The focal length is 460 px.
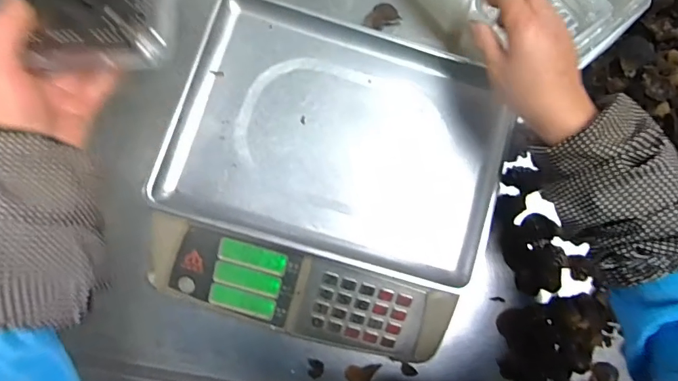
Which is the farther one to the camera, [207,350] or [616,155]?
[207,350]

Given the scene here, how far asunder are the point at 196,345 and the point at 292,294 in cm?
14.6

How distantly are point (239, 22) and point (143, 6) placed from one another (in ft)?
0.458

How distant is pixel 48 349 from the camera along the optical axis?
1.056 feet

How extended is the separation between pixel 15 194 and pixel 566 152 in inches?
15.16

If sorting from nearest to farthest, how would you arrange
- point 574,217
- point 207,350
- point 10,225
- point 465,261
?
point 10,225 < point 574,217 < point 465,261 < point 207,350

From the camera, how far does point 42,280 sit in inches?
12.36

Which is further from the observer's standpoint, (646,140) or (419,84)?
(419,84)

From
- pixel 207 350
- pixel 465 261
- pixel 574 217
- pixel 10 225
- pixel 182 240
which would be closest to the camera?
pixel 10 225

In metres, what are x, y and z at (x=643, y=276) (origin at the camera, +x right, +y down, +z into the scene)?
(0.238, 0.067, 0.338)

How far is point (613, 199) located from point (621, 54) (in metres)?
0.339

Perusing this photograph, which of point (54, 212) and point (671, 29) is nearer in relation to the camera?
point (54, 212)

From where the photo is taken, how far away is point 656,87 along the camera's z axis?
0.550 m

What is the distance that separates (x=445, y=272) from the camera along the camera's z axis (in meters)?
0.453

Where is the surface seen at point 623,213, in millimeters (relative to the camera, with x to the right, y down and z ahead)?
(214, 17, 325)

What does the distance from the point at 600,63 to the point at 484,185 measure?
10.36 inches

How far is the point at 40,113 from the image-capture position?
350 millimetres

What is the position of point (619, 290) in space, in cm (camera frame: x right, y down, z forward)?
(24.1, 8.6, 37.2)

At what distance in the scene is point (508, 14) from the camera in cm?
37.3

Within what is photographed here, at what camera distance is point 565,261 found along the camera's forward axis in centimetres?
55.1

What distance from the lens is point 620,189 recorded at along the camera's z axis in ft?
1.066

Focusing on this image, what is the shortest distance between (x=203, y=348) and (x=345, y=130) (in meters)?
0.313

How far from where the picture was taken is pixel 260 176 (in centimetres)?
47.5
